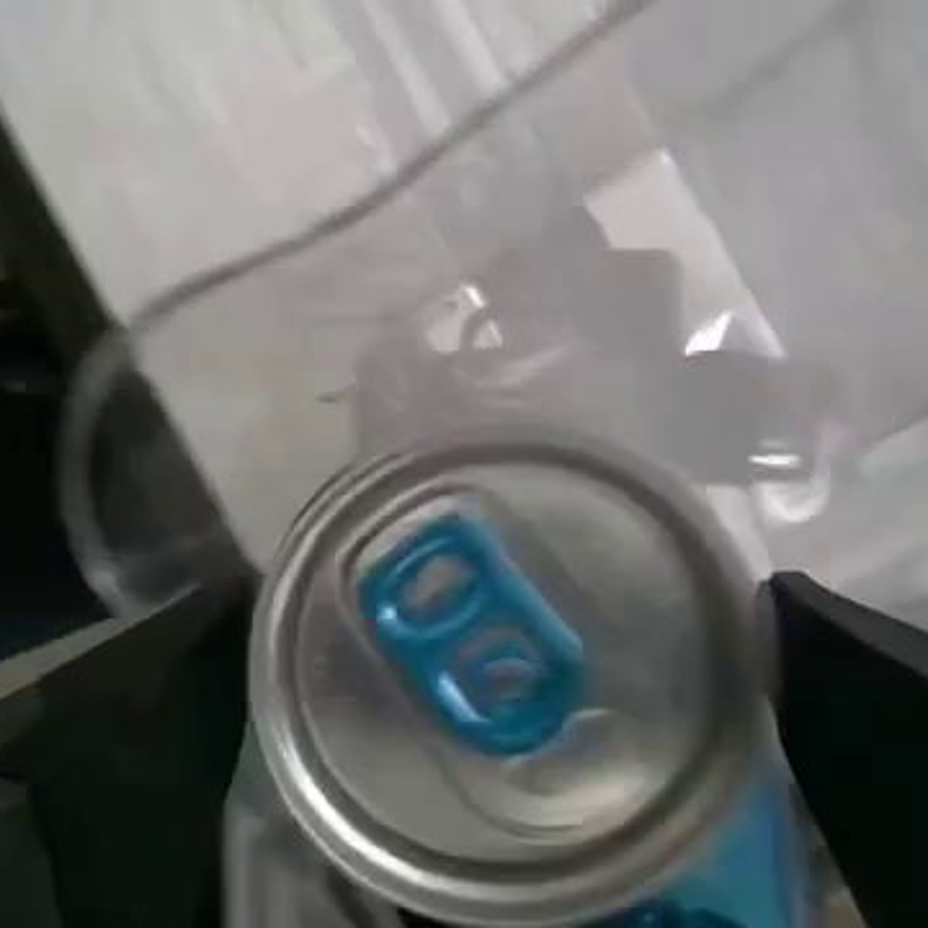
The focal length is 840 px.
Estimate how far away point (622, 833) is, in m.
0.092
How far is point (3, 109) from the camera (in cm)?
23.4
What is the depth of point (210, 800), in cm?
9.0
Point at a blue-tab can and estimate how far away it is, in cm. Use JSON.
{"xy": [511, 707], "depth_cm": 9.6}
